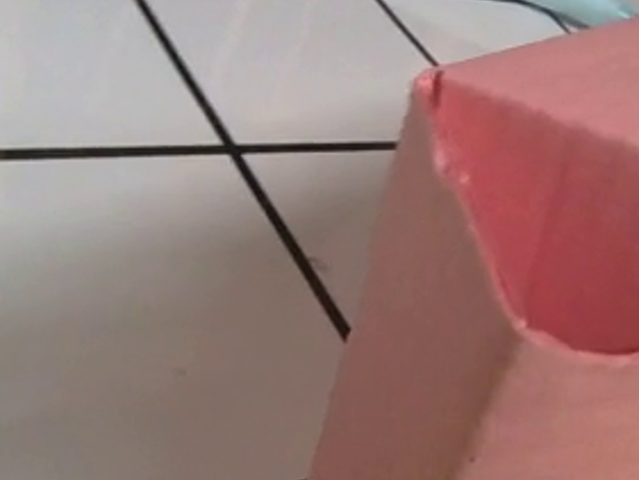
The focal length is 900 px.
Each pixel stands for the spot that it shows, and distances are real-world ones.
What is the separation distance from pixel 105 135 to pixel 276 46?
82 mm

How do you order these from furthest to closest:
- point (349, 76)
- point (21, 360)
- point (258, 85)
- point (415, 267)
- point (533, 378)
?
point (349, 76)
point (258, 85)
point (21, 360)
point (415, 267)
point (533, 378)

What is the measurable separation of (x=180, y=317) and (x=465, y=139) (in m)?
0.118

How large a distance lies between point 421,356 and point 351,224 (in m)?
0.158

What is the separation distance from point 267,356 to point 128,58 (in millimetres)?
109

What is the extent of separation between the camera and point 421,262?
0.083 m

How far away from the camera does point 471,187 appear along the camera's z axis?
0.290 feet

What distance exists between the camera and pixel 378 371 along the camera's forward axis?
92 mm

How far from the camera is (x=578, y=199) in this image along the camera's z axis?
0.082 metres

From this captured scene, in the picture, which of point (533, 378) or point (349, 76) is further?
point (349, 76)

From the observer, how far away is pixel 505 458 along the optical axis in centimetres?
6.9

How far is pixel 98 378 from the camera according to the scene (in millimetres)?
177

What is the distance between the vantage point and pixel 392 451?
3.34 inches

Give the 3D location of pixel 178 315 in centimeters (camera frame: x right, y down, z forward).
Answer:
(-2.9, 1.6, 19.5)

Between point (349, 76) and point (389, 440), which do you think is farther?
point (349, 76)

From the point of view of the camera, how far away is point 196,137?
0.243 meters

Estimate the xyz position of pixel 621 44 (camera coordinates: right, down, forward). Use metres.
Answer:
(0.038, -0.025, 0.111)

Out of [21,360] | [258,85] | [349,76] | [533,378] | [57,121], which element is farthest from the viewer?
[349,76]

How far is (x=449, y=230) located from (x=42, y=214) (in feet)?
0.476

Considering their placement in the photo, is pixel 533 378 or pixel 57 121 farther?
pixel 57 121

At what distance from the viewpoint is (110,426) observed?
169 mm

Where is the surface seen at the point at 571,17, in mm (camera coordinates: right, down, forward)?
(114, -101, 398)

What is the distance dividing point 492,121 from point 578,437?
0.105ft
